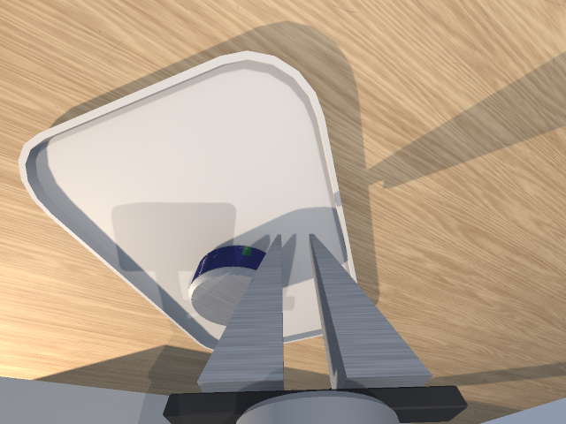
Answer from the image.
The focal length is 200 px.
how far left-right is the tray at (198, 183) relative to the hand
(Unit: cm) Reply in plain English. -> To line the gripper up with the tray at (198, 183), it needs to move 7 centimetres left.
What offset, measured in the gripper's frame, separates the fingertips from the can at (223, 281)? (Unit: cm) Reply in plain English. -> Reaching the can at (223, 281) means the fingers travel 6 centimetres left, 3 centimetres down and 1 centimetre back.
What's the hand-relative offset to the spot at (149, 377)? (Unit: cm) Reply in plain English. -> For the tool tip to get to the spot at (149, 377), move it 24 centimetres left, 32 centimetres down and 3 centimetres forward.
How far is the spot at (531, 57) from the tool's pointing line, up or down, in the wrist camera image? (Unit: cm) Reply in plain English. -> From the hand camera's perspective, the spot at (531, 57) is offset from the gripper centerline by 12 centimetres up.
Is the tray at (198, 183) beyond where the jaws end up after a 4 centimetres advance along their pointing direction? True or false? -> false
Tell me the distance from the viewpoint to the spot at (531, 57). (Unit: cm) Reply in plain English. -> Judging by eye, the spot at (531, 57) is 13 centimetres from the camera.
